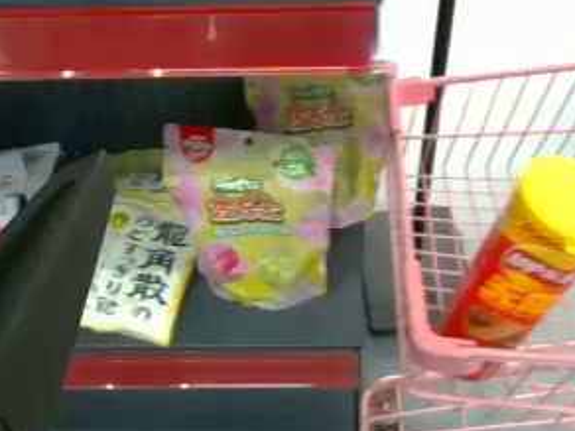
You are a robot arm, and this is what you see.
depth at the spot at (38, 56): 395mm
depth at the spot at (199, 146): 650mm
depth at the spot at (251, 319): 728mm
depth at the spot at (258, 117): 766mm
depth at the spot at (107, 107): 831mm
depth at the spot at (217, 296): 748mm
